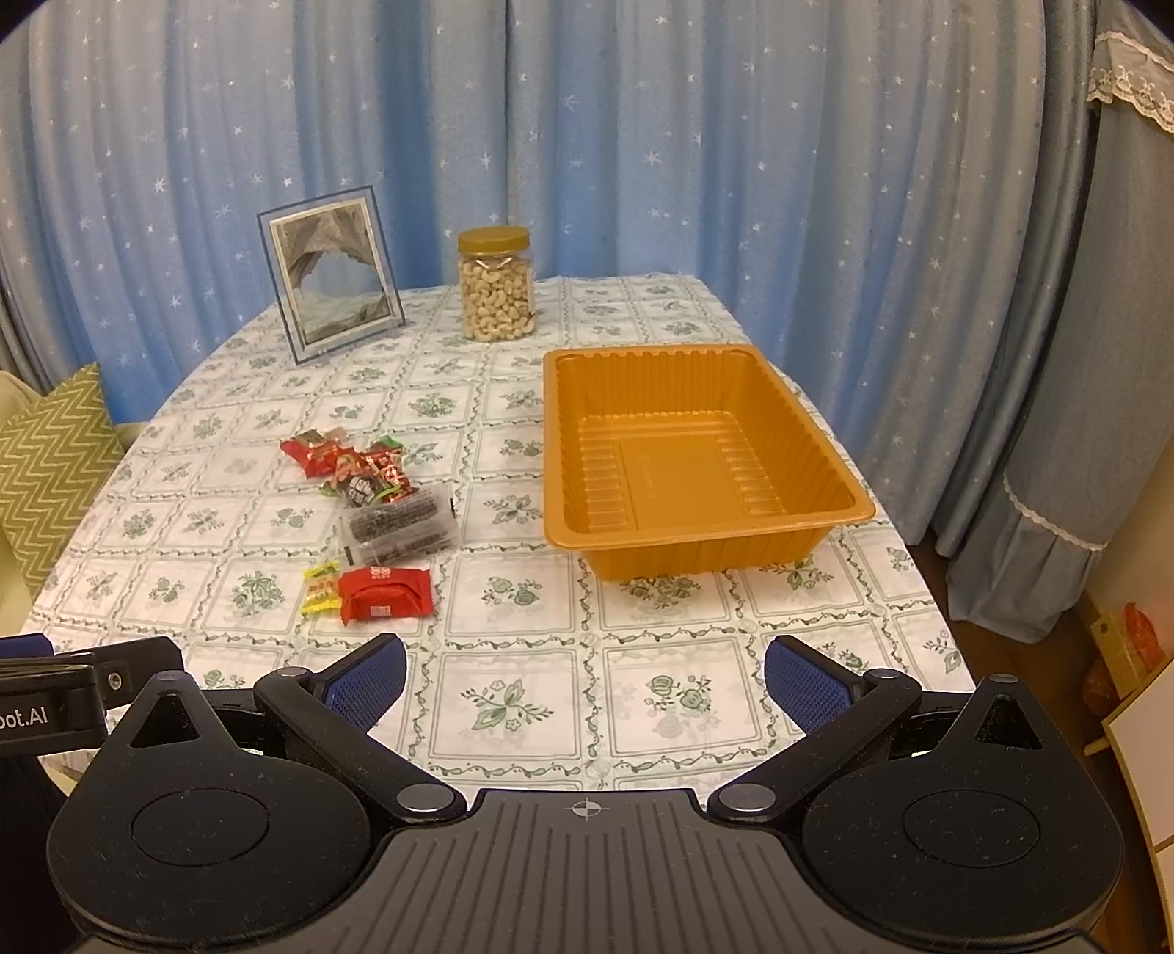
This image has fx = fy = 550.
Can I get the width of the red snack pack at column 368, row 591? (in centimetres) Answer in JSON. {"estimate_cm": 3}
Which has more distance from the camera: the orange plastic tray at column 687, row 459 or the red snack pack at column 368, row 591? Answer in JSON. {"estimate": "orange plastic tray"}
